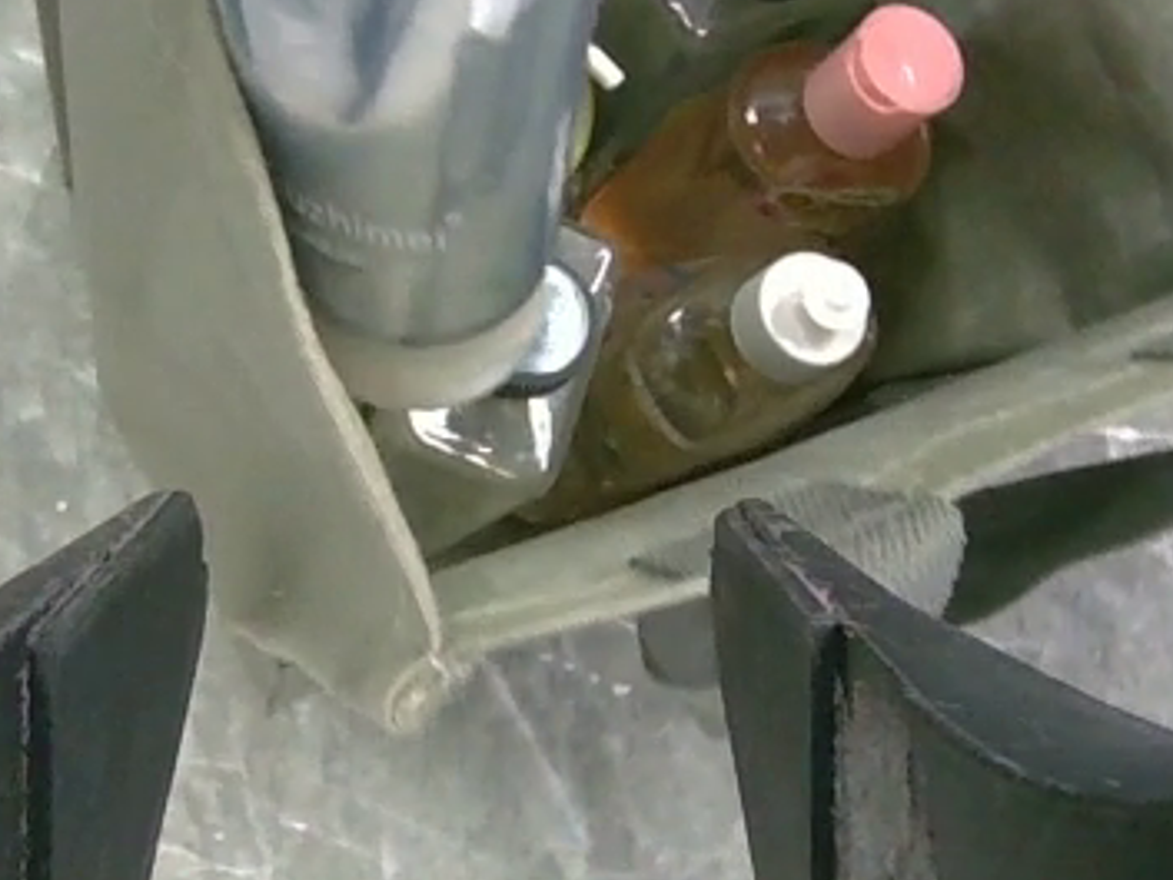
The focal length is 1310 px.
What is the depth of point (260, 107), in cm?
18.1
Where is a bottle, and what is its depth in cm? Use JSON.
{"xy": [789, 157], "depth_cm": 36.3}
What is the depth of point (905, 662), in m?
0.094
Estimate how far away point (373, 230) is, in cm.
19.3
